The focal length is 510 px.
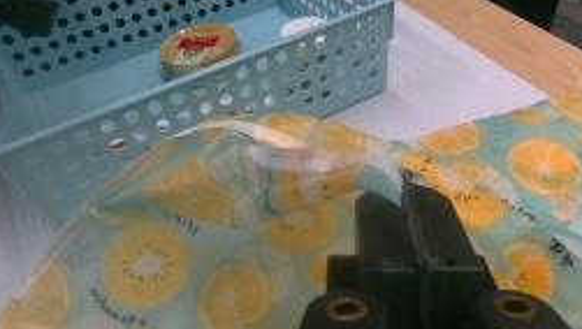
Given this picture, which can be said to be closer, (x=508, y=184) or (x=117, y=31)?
(x=508, y=184)

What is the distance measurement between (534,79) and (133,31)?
0.370 meters

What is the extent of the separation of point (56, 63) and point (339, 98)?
0.265m

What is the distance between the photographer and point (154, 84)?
0.475 m

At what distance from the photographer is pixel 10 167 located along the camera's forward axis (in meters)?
0.309

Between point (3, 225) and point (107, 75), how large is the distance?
0.585ft

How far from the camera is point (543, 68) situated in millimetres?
437

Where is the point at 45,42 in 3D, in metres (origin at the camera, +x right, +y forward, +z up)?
(-0.211, 0.475, 0.105)

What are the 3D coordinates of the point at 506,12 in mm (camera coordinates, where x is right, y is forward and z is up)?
(227, 516, 160)

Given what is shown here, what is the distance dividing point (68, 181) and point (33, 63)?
0.644 ft

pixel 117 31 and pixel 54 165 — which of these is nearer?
pixel 54 165

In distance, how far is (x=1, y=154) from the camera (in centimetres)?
29.8

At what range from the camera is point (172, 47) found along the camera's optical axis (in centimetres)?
46.6

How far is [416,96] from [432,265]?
0.348m

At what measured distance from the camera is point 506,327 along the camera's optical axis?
63 millimetres

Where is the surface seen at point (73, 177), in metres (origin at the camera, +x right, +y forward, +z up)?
(-0.134, 0.333, -0.009)

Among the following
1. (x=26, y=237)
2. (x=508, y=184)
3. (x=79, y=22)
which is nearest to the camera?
(x=508, y=184)

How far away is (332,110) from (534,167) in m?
0.159

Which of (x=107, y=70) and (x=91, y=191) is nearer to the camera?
(x=91, y=191)

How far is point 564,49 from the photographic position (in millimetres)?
453

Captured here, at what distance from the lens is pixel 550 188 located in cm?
30.9

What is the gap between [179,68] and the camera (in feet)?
1.463

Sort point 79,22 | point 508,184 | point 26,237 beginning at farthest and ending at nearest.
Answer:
point 79,22
point 26,237
point 508,184
